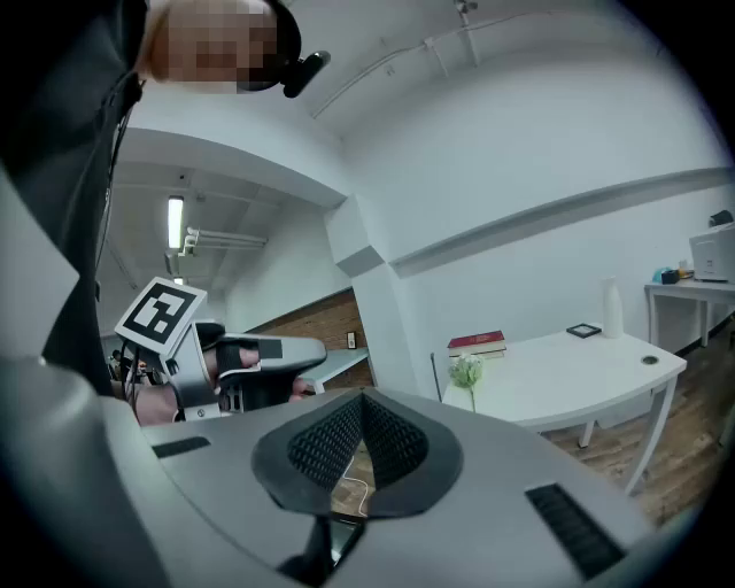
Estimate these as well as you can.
Prompt: How far is the flowers from where the picture was taken? Give it in millimeters. Number only. Don't guess: give N/A if it isn't shown.
Response: 534

Prompt: how far between the red book @ (476,341) and the spot at pixel (423,155)
Give it in millimeters. Number only. Don't guess: give N/A if it isn't shown.
Response: 1457

